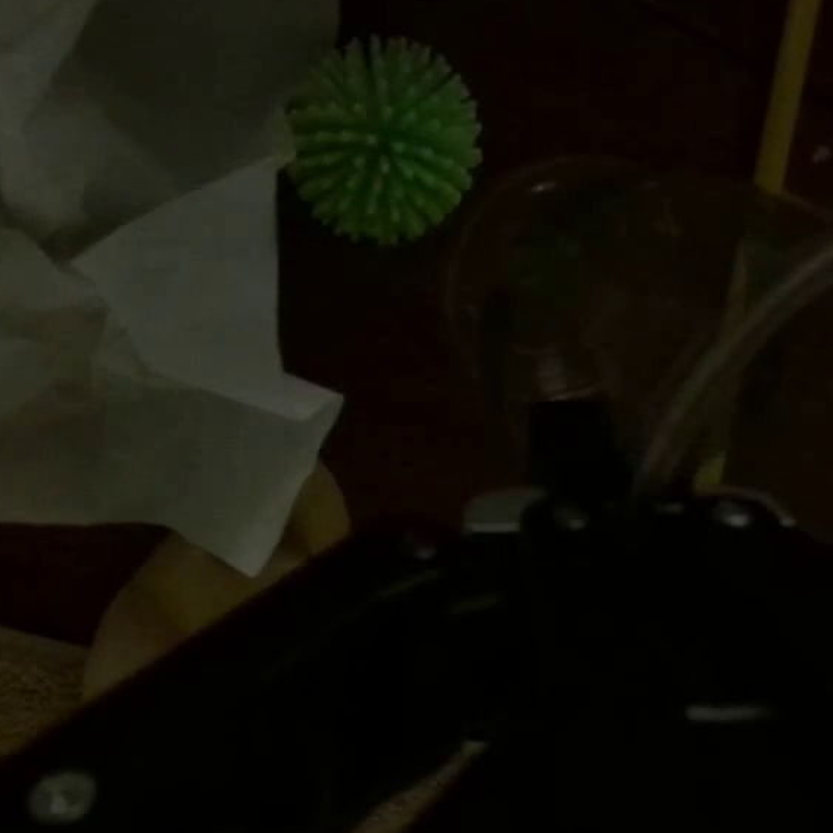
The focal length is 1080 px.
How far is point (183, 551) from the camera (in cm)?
23.8
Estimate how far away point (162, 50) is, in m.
0.20
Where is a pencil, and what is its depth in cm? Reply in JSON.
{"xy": [798, 25], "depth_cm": 24.1}
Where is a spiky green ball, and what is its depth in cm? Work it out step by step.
Location: (384, 140)
Opposite edges: (292, 142), (479, 142)
Size in the image = 479 − 292 = 187 px
Real size ≈ 3.5 cm
Depth = focal length × real size / size in the image = 1080 × 3.5 / 187 = 20.2 cm
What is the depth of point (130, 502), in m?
0.24
